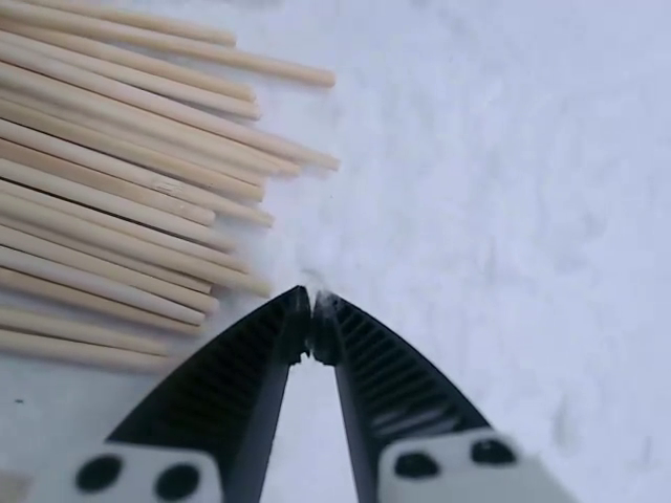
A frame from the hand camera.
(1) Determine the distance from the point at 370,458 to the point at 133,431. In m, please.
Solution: 0.043 m
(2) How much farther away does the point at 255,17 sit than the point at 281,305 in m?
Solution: 0.051 m
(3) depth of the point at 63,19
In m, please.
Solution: 0.160 m
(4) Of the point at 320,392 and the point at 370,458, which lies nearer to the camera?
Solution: the point at 370,458
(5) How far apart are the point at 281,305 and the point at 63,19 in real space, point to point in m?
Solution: 0.126 m
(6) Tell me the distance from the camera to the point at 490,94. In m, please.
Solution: 0.198 m
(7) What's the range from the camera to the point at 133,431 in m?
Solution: 0.086 m
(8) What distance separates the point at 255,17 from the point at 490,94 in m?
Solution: 0.099 m
